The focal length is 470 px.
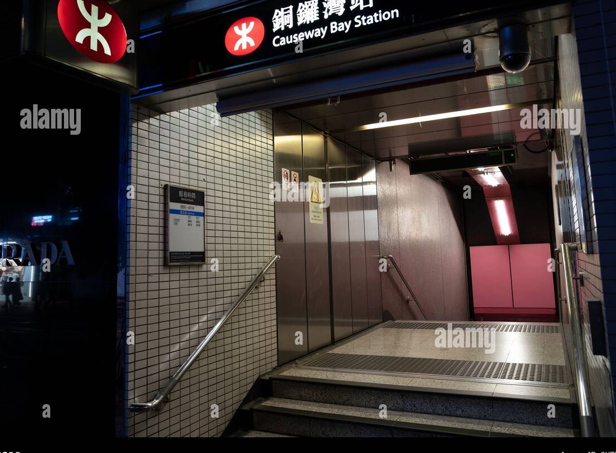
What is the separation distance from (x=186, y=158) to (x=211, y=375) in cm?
162

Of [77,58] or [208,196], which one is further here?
[208,196]

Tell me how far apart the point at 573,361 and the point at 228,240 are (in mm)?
2818

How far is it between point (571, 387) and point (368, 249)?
3517mm

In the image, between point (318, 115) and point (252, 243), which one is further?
point (318, 115)

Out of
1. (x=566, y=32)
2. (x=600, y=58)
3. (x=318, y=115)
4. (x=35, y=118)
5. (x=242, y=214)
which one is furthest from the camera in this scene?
(x=318, y=115)

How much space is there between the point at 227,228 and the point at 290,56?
176 centimetres

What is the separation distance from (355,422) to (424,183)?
6.75 meters

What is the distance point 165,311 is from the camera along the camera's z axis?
3131mm

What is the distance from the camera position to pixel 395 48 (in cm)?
229

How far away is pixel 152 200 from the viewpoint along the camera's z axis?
3083 mm

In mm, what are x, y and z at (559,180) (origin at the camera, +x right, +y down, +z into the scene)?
(2575, -473, 4841)

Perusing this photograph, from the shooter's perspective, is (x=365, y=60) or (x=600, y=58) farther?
(x=365, y=60)

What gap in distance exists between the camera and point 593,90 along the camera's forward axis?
1.77 meters

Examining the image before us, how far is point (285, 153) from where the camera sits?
4794 millimetres

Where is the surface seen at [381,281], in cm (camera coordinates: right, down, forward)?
(109, 81, 694)

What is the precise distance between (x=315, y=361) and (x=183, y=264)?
73.0 inches

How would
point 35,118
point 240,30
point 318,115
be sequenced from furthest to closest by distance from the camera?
point 318,115 > point 35,118 > point 240,30

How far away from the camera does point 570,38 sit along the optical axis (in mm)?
2063

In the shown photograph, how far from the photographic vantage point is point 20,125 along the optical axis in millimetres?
3297

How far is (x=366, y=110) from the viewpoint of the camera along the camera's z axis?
15.4 feet

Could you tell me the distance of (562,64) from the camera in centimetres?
275

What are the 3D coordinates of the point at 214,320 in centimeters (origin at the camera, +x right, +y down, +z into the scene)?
(-72, 72, 360)
